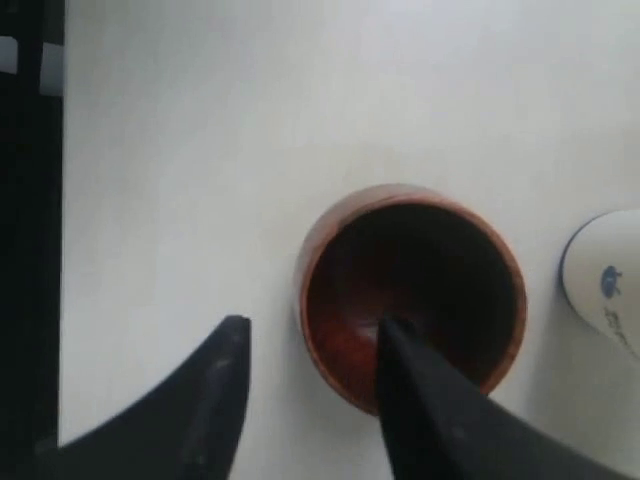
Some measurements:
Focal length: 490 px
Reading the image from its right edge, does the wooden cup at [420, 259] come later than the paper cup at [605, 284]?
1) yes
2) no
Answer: 1
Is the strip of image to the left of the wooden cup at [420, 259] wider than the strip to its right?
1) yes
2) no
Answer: 1
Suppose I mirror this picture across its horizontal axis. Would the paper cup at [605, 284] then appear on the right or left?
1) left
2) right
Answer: 2
